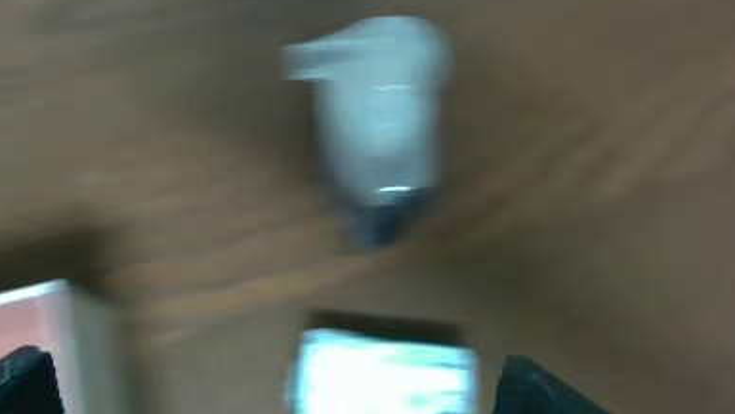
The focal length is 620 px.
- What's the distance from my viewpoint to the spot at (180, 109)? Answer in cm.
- 40.3 centimeters from the camera.
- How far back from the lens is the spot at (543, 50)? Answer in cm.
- Approximately 43.7 centimeters.
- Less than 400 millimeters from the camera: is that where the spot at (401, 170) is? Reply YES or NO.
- YES
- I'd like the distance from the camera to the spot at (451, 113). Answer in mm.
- 418 millimeters or so.
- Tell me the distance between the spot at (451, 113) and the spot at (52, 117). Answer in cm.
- My estimate is 26.9 centimeters.
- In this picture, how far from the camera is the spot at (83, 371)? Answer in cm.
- Somewhere near 26.8 centimeters.
